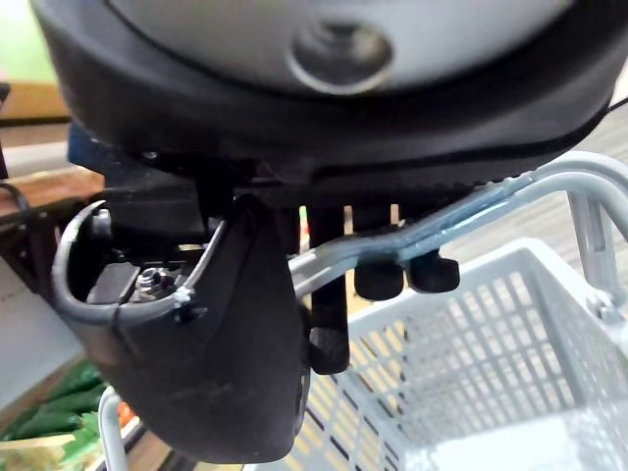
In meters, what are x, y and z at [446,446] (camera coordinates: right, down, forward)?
(0.133, 0.218, 0.311)

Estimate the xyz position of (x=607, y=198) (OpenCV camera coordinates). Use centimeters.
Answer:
(9.9, -1.4, 10.1)

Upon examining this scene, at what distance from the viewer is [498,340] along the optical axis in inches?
11.25

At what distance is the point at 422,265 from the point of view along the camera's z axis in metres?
0.124

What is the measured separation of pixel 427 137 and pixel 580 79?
2.4cm

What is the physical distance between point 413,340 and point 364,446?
119mm

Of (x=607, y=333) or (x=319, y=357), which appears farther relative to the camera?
(x=607, y=333)

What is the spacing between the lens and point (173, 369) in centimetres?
5.3

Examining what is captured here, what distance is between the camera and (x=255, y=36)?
4.0 centimetres

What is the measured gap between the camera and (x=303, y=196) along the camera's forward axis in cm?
8.1

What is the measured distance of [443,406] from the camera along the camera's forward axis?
312mm

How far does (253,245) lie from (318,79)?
0.118 feet

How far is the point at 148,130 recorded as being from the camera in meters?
0.050

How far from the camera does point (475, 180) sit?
0.214 feet

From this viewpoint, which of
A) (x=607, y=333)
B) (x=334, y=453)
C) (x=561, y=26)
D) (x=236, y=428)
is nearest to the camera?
(x=561, y=26)

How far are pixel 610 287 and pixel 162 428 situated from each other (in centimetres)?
19.7

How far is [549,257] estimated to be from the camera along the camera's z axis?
240mm

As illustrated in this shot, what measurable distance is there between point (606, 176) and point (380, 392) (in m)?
0.294

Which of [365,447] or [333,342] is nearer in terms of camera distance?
[333,342]

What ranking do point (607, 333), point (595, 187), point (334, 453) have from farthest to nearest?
1. point (334, 453)
2. point (607, 333)
3. point (595, 187)

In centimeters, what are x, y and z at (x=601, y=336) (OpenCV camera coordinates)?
(15.5, 5.3, 16.1)

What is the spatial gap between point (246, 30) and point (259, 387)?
0.069 metres

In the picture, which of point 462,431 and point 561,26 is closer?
point 561,26
